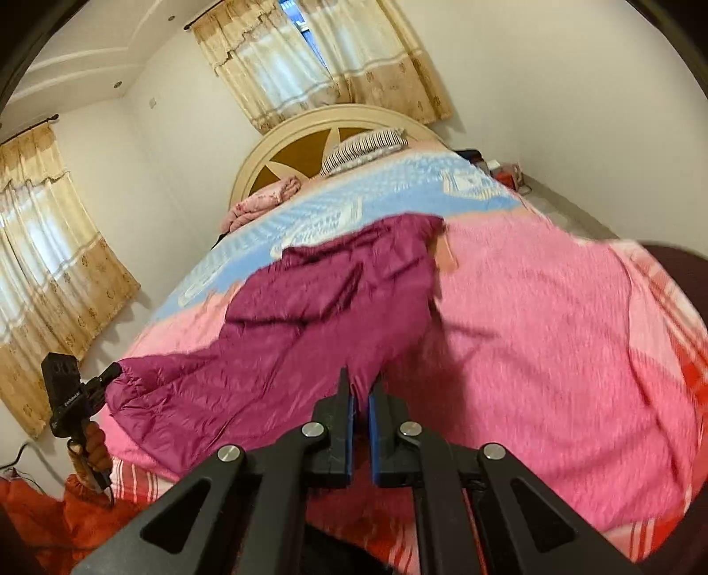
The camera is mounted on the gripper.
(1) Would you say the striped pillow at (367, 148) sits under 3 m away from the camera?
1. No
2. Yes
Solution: 2. Yes
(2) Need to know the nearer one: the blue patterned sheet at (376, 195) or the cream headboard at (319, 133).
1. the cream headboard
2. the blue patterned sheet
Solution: 2. the blue patterned sheet
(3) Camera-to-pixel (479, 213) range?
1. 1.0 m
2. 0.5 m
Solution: 2. 0.5 m
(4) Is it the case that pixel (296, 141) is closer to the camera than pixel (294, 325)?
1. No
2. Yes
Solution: 1. No
